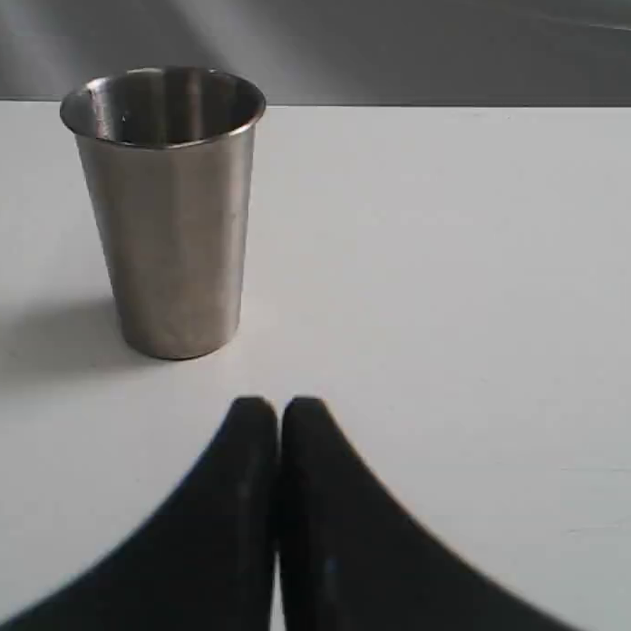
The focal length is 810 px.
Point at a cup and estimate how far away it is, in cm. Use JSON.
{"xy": [159, 121], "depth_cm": 40.0}
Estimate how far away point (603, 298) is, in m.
0.468
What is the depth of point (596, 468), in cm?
35.7
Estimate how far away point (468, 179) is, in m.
0.588
